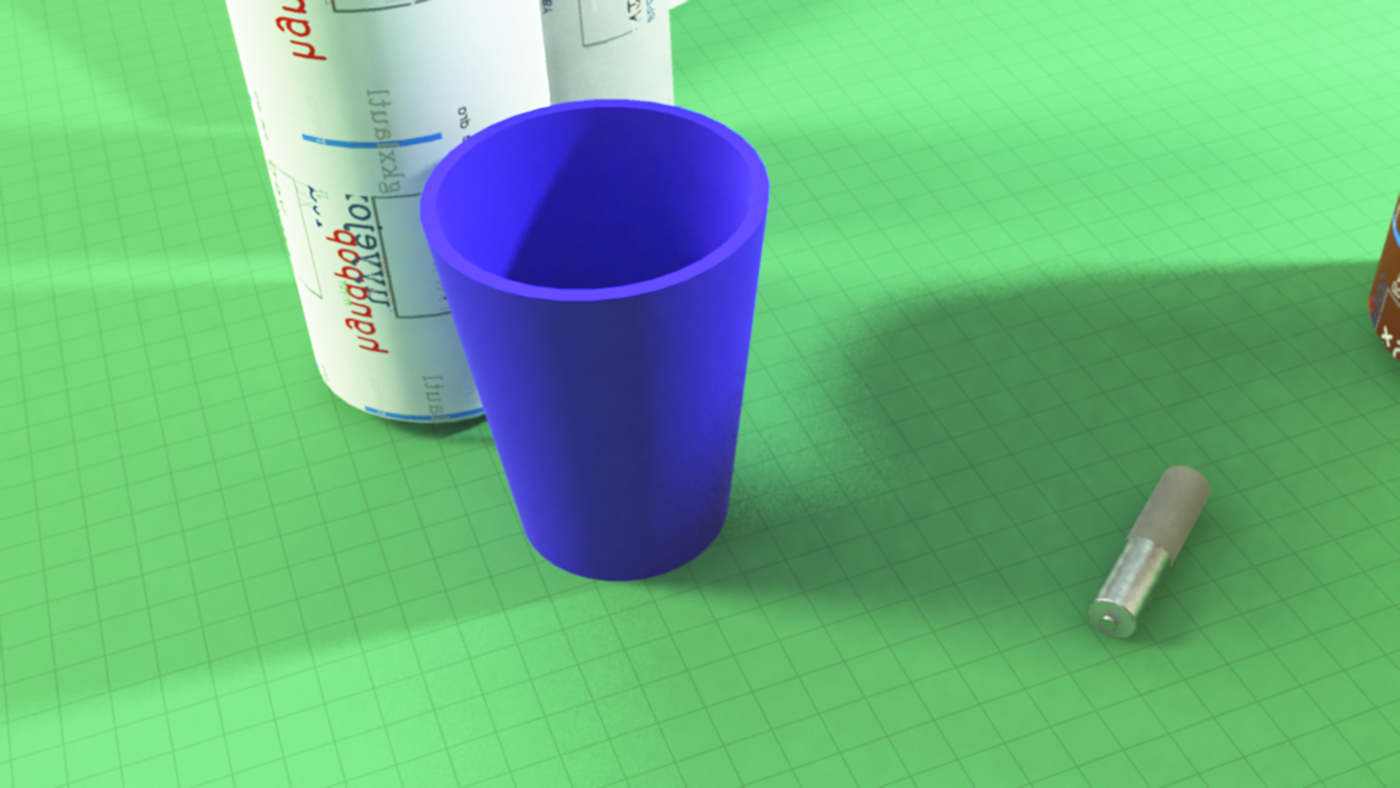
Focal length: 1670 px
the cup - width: 2.2 in
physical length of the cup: 3.8 in
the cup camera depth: 11.8 in
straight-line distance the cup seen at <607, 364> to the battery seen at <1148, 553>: 4.7 in
